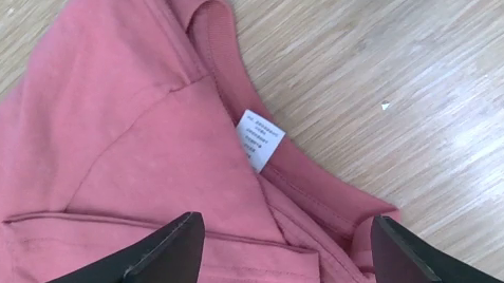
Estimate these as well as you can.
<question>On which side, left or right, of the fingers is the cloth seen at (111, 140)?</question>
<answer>left</answer>
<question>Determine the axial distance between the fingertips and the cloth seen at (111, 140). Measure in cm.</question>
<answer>10 cm</answer>
